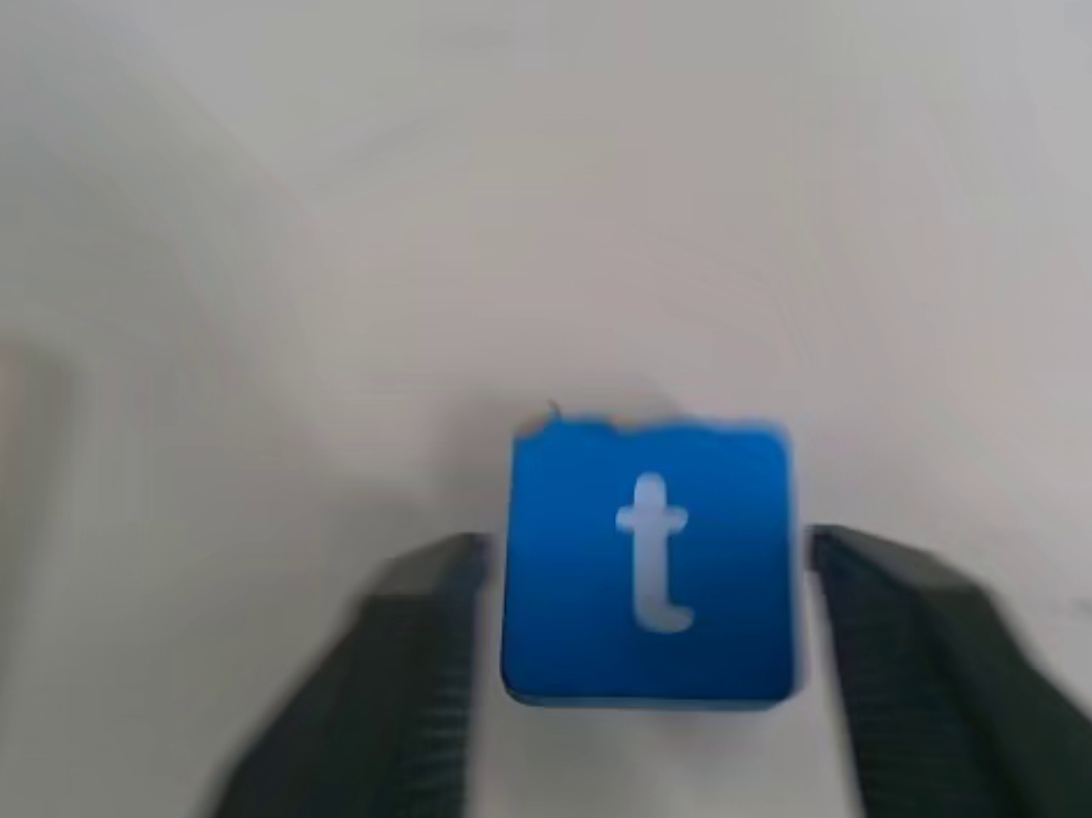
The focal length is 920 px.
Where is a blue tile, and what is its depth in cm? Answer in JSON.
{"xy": [651, 535], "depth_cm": 10.4}
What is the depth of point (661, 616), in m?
0.101
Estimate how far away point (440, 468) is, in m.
0.121
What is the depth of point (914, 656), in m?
0.077
